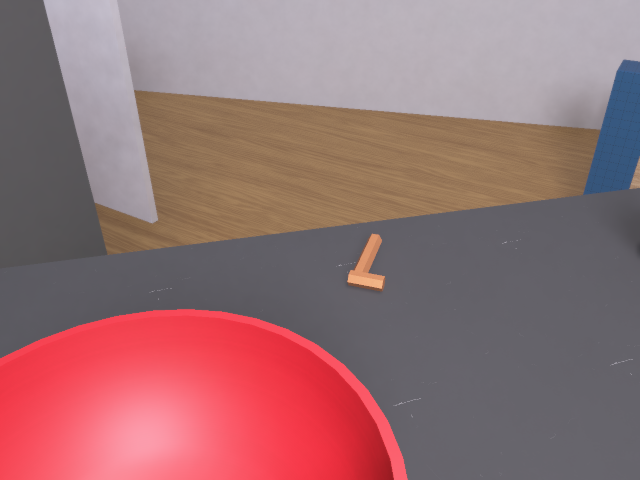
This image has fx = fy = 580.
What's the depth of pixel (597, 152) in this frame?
230cm
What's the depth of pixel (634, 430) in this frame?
20cm
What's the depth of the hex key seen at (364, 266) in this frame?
27cm
